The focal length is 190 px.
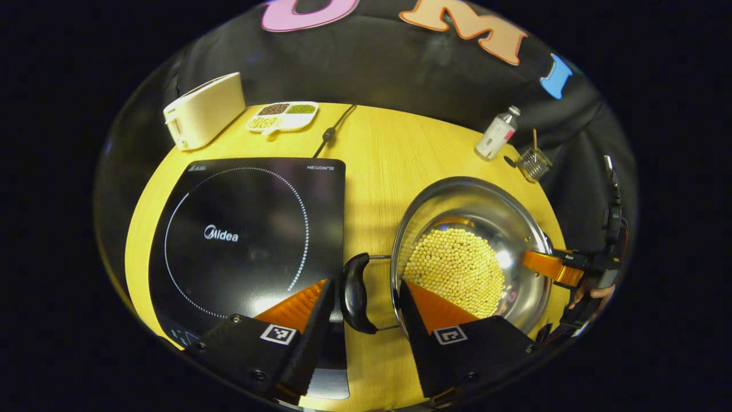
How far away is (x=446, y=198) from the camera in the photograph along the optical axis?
19.8 centimetres

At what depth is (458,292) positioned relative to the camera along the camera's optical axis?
0.182 meters

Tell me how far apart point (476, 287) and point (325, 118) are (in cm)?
46.9

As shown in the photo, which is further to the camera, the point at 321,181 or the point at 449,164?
the point at 449,164

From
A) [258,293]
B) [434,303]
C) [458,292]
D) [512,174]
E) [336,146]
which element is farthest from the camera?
[512,174]

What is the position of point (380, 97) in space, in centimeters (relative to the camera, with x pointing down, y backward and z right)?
(-34.7, -41.7, 3.8)

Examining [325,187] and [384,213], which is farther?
[384,213]

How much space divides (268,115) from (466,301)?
54.5 centimetres

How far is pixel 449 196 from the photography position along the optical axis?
19.7 centimetres

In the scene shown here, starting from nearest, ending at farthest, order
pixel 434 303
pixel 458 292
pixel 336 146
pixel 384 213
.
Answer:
1. pixel 434 303
2. pixel 458 292
3. pixel 384 213
4. pixel 336 146

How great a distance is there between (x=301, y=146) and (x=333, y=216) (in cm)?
21.0

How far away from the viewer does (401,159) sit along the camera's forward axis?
0.327 metres

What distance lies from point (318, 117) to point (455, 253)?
0.419m

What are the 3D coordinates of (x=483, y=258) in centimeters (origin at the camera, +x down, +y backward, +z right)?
(8.1, -21.1, 16.6)

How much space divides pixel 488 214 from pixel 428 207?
108 millimetres

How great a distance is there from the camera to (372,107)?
437 mm

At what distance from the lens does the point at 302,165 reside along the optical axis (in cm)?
21.3

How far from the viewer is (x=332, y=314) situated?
4.89 inches

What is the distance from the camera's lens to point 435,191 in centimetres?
17.7

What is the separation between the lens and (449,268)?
0.200 metres

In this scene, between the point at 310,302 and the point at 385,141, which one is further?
the point at 385,141

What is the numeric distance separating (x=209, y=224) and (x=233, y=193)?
0.167 feet

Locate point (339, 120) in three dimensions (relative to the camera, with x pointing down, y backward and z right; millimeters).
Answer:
(-218, -354, -59)
